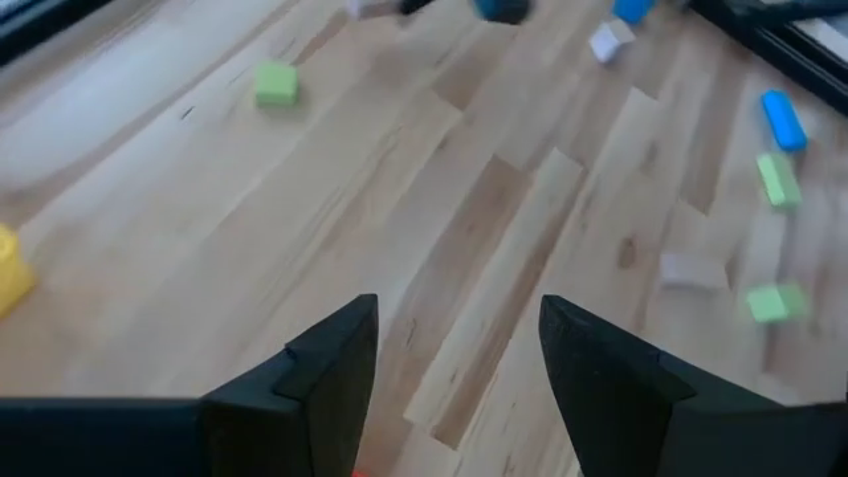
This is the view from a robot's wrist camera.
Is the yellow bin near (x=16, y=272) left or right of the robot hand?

Left, judging by the image.

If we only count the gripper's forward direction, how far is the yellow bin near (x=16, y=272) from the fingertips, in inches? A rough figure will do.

Looks like 4 in.

